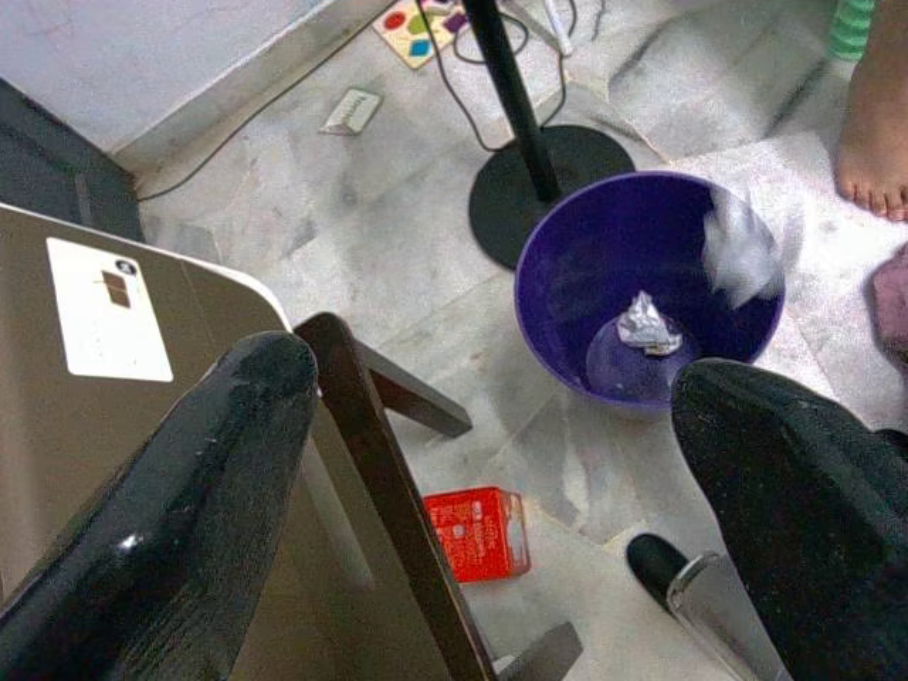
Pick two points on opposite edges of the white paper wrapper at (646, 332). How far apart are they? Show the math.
Real size ≈ 8.5 cm
Endpoints: (628, 310), (665, 355)
Size in the image = √((665 − 628)² + (355 − 310)²) = 58 px
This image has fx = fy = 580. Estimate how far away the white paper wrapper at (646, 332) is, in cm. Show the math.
Depth = focal length × real size ÷ size in the image = 580 × 8.5 ÷ 58 = 85.0 cm
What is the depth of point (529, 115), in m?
0.814
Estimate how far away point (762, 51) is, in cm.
96.9
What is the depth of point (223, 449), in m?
0.066
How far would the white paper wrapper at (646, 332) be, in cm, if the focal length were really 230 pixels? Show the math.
Depth = focal length × real size ÷ size in the image = 230 × 8.5 ÷ 58 = 33.7 cm
